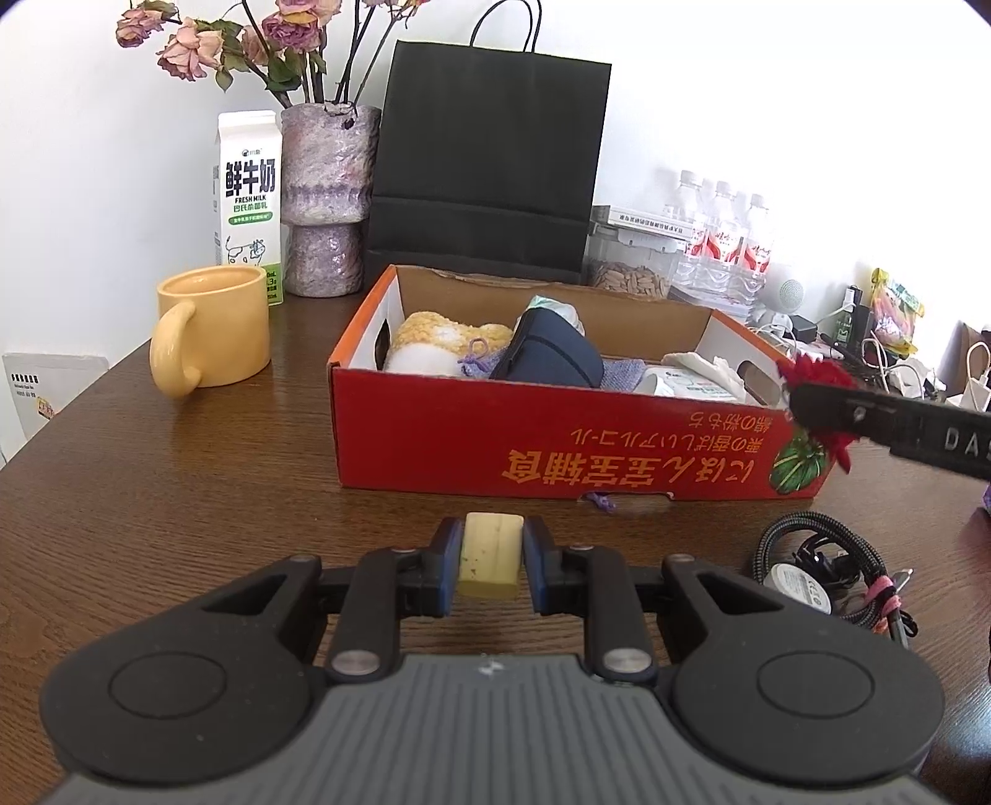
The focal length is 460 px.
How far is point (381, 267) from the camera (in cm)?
51.9
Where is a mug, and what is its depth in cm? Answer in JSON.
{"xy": [211, 330], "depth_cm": 29.0}
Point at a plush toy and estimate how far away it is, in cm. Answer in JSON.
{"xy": [428, 345], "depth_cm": 28.9}
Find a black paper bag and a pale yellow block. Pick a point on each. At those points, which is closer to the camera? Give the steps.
Black paper bag: at (490, 140), depth ≈ 45.8 cm
Pale yellow block: at (493, 537), depth ≈ 13.5 cm
Compare the depths: 13.5 < 45.8
Closer: pale yellow block
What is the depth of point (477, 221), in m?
0.501
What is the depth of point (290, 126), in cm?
41.8
